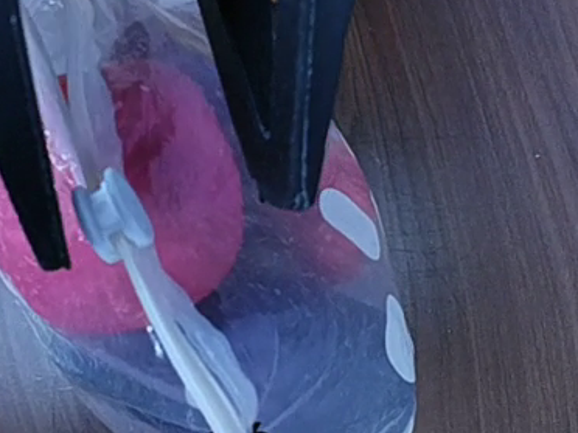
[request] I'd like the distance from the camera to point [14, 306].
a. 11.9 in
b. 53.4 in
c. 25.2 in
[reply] a.
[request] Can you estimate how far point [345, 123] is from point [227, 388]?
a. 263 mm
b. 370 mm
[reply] a.
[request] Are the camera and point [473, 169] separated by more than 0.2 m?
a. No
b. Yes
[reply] b.
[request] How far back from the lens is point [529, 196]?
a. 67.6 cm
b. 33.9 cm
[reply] b.
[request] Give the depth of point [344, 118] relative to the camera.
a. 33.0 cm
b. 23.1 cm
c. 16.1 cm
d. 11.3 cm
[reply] a.
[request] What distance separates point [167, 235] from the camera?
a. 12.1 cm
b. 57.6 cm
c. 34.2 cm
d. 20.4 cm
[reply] a.
